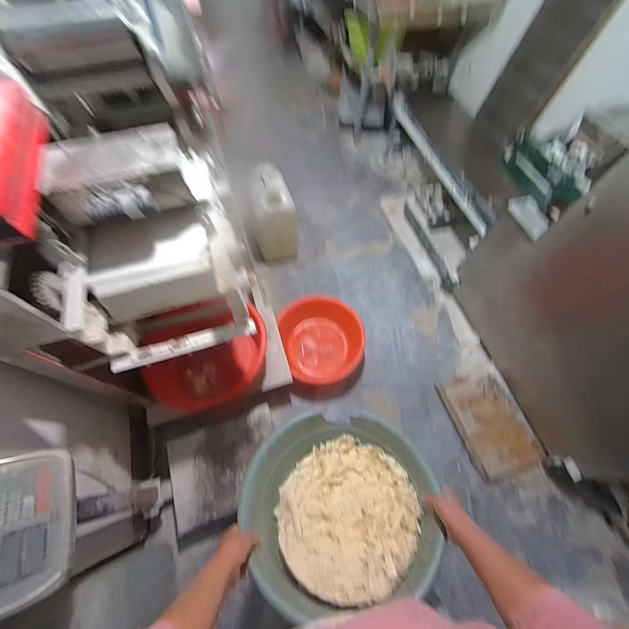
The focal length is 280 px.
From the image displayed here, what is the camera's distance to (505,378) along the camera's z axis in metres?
1.425

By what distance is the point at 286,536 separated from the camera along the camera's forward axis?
66.9cm

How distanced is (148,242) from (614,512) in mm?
2007

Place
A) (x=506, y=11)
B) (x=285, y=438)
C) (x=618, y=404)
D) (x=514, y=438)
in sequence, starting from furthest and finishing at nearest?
(x=506, y=11), (x=514, y=438), (x=618, y=404), (x=285, y=438)

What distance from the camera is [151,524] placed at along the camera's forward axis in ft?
3.610

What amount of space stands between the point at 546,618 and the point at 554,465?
1.250 m

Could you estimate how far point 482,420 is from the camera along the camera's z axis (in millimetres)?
1369

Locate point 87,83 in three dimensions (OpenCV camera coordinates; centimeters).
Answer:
(-72.3, -73.5, 90.2)

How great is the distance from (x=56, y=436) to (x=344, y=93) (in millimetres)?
2707

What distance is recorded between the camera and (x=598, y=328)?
105.3 centimetres

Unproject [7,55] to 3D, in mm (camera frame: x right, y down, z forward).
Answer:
(-674, -569, 621)

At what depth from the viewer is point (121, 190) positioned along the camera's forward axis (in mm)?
632

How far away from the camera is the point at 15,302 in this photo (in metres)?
0.505

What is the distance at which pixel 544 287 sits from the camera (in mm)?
1176

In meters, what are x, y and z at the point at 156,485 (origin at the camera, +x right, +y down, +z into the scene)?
(-0.596, 0.648, 1.071)

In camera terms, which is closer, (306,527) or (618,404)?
(306,527)

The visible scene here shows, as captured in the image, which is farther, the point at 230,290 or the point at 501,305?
the point at 501,305

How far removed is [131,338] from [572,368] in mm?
1642

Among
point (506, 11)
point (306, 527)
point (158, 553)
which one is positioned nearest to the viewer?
point (306, 527)

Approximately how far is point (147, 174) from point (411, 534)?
1.004 metres

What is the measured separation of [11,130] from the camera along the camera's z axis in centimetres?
54.5

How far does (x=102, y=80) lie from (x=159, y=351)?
89.6 cm

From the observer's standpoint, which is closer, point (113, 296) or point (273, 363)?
point (113, 296)
